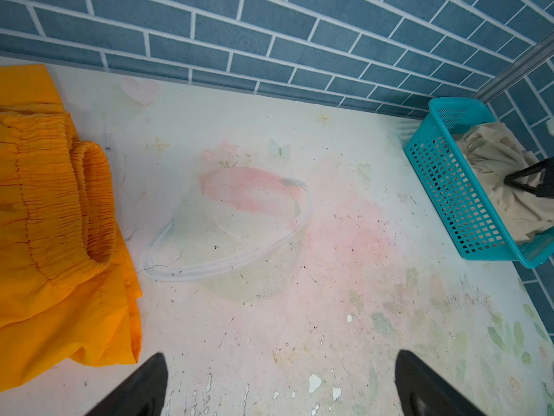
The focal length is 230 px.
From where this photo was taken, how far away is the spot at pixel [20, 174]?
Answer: It's about 0.225 metres away.
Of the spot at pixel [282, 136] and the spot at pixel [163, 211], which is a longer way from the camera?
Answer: Farther: the spot at pixel [282, 136]
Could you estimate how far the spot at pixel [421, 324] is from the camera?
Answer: The camera is 0.399 metres from the spot at pixel [421, 324].
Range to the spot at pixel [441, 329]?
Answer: About 0.413 metres from the camera.
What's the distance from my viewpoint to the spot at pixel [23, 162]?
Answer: Roughly 0.226 metres.
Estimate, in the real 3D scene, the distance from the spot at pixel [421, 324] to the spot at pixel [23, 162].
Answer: About 0.576 metres.
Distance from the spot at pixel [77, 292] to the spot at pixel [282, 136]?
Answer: 0.361 metres
